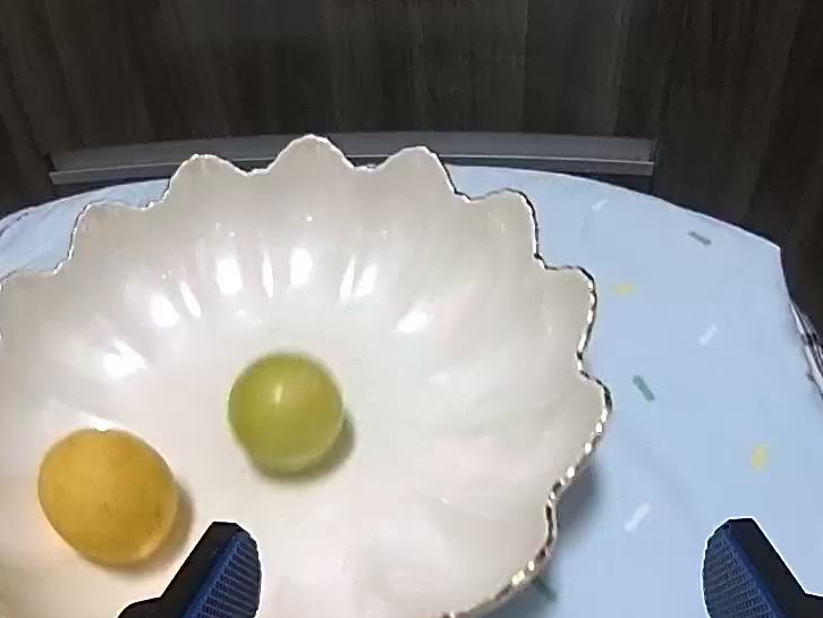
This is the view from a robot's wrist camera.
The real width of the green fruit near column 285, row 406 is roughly 4.8 centimeters.
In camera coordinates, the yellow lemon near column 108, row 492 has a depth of 22.6 centimeters.
